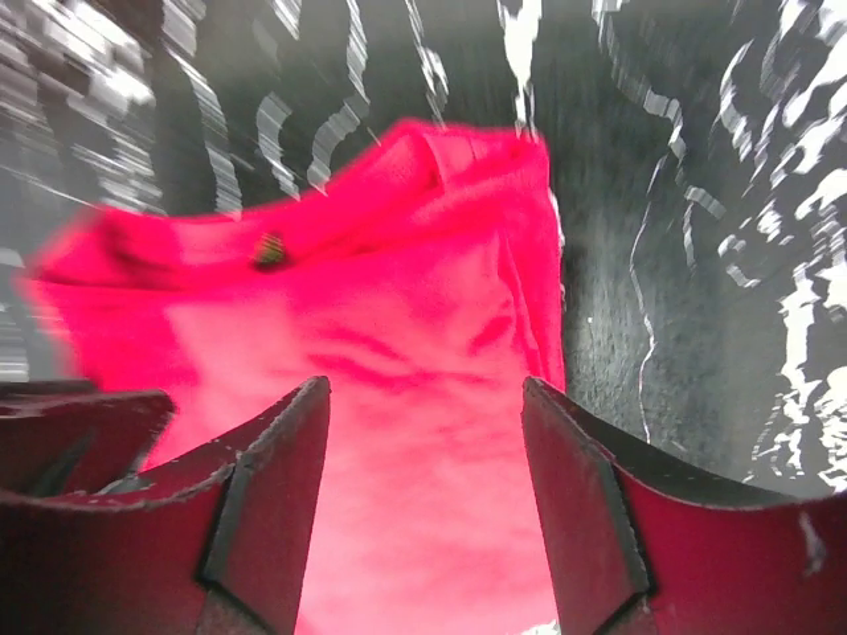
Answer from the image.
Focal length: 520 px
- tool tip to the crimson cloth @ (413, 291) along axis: 6.3 cm
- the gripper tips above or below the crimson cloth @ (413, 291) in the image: below
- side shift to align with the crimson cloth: left: 0.4 cm
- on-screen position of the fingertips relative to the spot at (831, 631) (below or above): above
